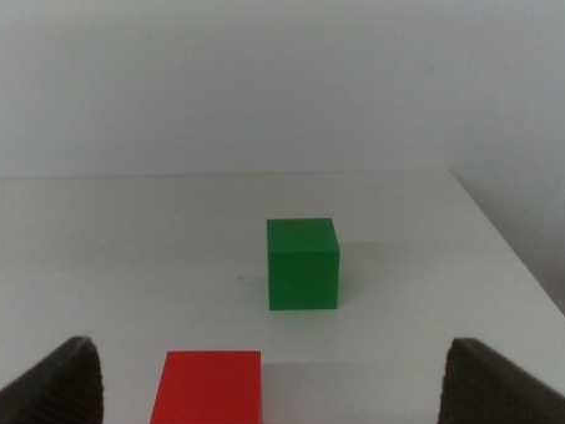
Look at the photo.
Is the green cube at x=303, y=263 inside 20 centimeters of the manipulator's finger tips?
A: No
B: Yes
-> A
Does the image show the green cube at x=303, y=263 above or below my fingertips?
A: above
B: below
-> A
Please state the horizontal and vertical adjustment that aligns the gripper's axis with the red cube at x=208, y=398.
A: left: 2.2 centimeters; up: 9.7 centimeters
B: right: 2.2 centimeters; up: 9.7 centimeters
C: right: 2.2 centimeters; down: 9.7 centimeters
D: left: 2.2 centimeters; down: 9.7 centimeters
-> D
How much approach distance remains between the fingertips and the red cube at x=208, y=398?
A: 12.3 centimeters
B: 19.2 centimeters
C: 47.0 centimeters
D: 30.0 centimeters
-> A
